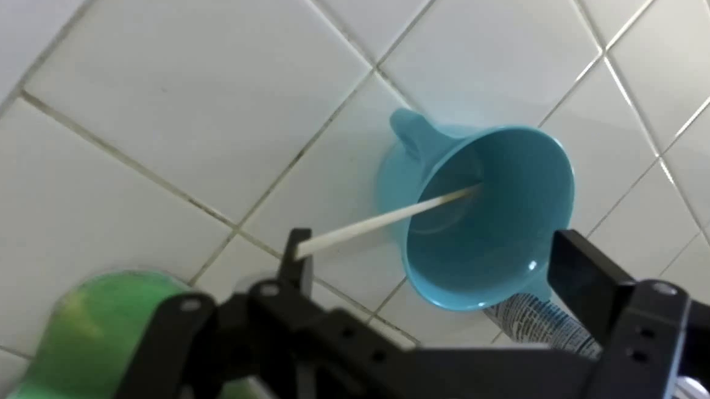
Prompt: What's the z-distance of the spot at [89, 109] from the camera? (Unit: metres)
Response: 0.192 metres.

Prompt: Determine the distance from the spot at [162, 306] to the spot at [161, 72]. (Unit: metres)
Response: I'd say 0.128 metres.

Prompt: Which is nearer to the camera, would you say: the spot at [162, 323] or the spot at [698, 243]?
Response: The spot at [162, 323], I think.

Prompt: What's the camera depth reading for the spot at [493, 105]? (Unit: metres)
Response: About 0.268 metres from the camera.

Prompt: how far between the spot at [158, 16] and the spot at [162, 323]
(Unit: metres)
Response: roughly 0.144 metres

